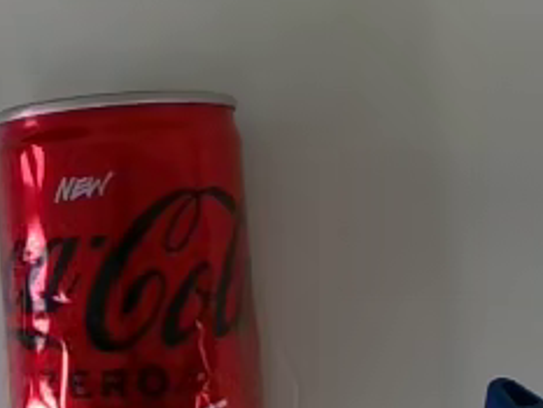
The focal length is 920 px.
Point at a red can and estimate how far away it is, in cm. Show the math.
Pixel: (134, 371)
Edges: (11, 387), (260, 369)
Span in pixels = sqrt((260 - 11)**2 + (387 - 369)**2) = 250 px
True span ~ 5.0 cm
Depth = focal length * true span / span in pixels = 920 * 5.0 / 250 = 18.4 cm
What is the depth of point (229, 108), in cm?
19.0
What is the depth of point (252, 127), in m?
0.217
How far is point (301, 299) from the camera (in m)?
0.212
